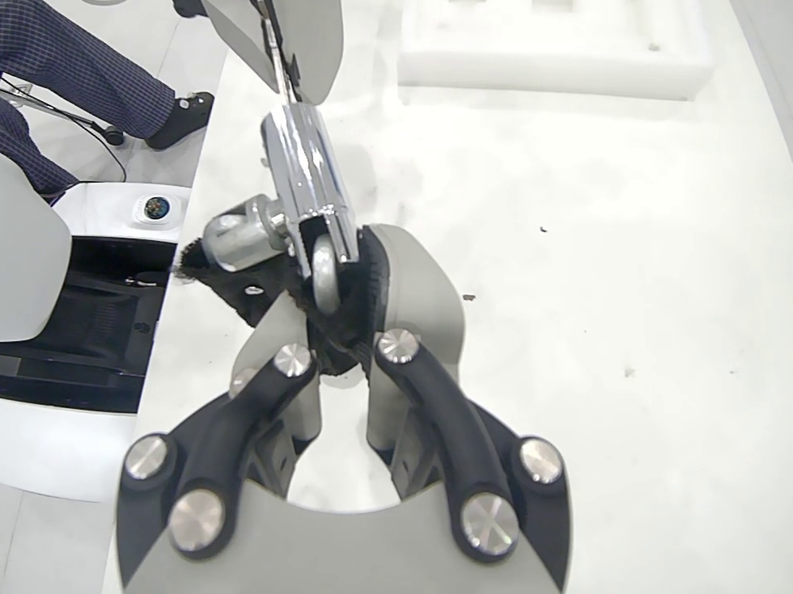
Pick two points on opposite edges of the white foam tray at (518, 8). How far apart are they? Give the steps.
Physical span ≈ 30.1 cm
Edges: (405, 1), (702, 17)
Span in pixels = sqrt((702 - 405)^2 + (17 - 1)^2) = 297 px
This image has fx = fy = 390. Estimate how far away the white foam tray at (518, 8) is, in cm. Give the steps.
Depth = focal length * physical span / span in pixels = 390 * 30.1 / 297 = 39.5 cm
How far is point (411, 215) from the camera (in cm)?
37.1
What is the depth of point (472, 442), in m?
0.069
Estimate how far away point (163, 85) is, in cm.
114.0
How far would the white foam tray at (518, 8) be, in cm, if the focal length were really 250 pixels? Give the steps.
Depth = focal length * physical span / span in pixels = 250 * 30.1 / 297 = 25.3 cm
